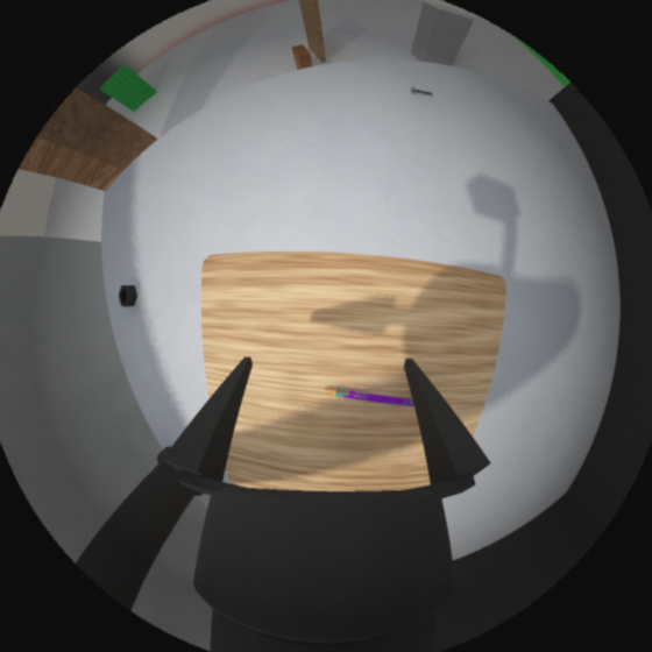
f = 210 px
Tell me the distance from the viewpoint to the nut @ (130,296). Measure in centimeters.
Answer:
That's 17.6 cm.
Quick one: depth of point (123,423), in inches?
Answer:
11.0 in, roughly.
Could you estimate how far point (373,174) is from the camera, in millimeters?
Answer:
The depth is 150 mm.
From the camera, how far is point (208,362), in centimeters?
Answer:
Around 19.0 cm.
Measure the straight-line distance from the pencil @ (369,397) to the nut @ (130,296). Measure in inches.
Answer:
About 11.1 in apart.
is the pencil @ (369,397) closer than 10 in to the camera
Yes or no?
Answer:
yes
